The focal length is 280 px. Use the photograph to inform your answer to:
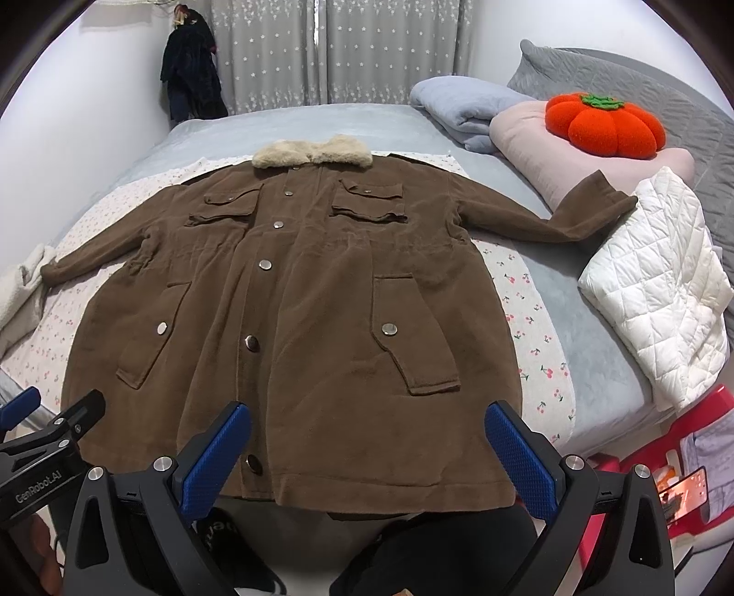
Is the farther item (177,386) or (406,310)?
(406,310)

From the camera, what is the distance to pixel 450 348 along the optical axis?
274mm

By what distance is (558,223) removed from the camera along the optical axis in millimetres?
414

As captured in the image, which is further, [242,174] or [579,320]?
[242,174]

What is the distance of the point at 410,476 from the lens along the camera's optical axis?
192 mm

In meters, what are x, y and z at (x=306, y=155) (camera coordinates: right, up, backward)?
(-0.134, 0.354, -0.533)

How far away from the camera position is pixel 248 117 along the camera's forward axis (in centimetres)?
106.3

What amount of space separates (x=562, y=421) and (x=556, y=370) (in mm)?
65

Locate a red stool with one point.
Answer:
(667, 439)

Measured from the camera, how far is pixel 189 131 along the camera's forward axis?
1033 millimetres

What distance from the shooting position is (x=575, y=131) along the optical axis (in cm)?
42.9

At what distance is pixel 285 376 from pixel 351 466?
9.3cm

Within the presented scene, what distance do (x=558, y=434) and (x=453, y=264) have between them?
247 millimetres

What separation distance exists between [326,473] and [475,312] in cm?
22.6

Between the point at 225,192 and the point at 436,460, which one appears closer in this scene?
the point at 436,460

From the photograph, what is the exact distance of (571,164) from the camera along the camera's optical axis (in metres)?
0.453

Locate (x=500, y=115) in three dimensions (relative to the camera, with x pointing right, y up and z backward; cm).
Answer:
(43.0, 65.9, -67.0)

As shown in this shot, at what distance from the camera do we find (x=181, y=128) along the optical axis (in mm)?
1091
